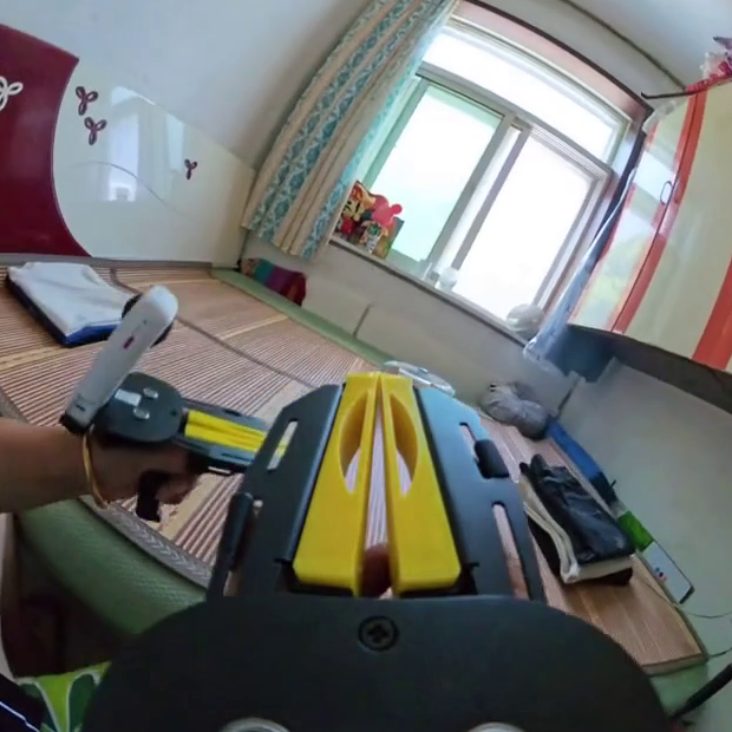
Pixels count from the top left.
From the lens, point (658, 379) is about 133.7 centimeters away.
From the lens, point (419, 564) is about 5.9 centimeters away.
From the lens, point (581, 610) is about 50.3 centimeters away.
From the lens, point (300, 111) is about 164.2 centimeters away.
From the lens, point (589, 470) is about 137.5 centimeters away.
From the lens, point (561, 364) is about 181.0 centimeters away.
